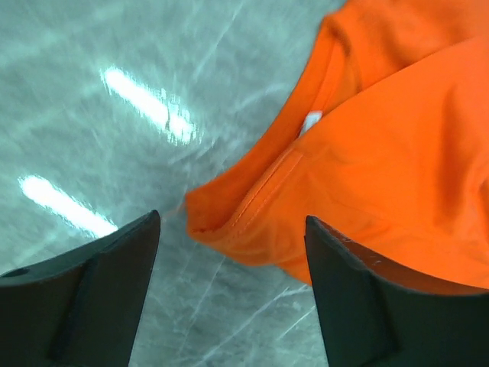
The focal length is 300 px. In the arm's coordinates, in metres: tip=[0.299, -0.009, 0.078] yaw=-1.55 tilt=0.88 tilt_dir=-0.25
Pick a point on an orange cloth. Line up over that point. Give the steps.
Orange cloth: pixel (391, 168)
Spot straight below the gripper: (208, 207)
Error right in the picture ≈ 0.151 m
Error up in the picture ≈ 0.029 m
Picture right, in the arm's axes = (cos(yaw), sin(yaw)) = (cos(-1.55), sin(-1.55)) = (0.021, -1.000)
Picture up, in the arm's axes = (-sin(yaw), cos(yaw)) = (1.000, 0.021)
Move = error right × picture right + error up × picture up = 0.151 × (0.021, -1.000) + 0.029 × (1.000, 0.021) = (0.032, -0.150) m
Target = tip + move = (0.299, -0.009) + (0.032, -0.150) = (0.331, -0.159) m
Length of the move = √(0.032² + (-0.150)²) = 0.153 m
Lined up before moving (within 0.02 m)? 0.153 ≥ 0.02, so no
